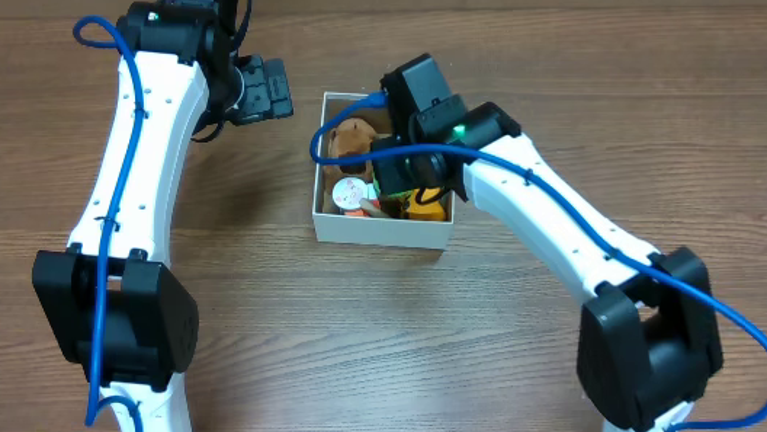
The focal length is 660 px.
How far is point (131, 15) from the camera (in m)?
0.555
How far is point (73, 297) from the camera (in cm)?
47.4
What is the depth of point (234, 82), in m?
0.680
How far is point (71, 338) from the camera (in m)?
0.506
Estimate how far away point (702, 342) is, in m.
0.492
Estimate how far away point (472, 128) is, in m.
0.605
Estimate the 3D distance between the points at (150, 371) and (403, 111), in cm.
35.0
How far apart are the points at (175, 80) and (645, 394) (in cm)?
43.5
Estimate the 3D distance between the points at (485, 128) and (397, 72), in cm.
12.0
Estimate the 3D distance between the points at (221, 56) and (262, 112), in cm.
14.7
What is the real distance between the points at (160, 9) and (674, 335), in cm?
49.1
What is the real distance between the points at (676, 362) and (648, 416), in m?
0.046
